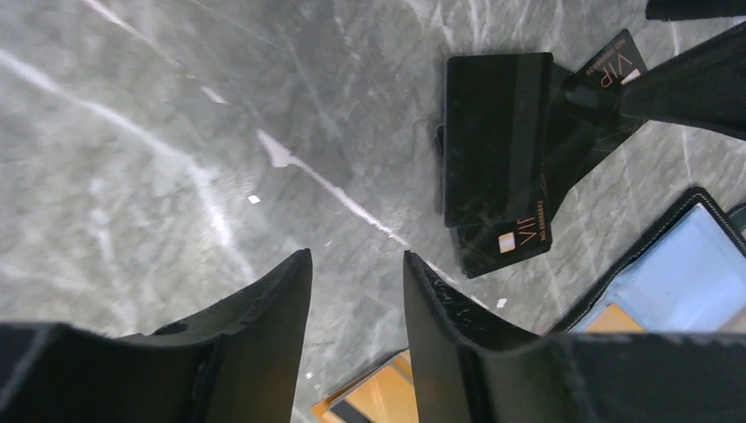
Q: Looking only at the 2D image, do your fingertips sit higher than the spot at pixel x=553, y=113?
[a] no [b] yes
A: a
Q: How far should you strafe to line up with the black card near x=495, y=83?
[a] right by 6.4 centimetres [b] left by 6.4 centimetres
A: a
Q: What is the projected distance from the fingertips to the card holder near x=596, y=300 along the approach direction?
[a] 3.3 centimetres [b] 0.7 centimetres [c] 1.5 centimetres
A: a
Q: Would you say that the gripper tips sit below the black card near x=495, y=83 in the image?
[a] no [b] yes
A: b
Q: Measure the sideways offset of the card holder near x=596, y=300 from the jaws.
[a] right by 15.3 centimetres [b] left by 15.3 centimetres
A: a
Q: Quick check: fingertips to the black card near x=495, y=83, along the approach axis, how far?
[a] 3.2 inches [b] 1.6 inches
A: a
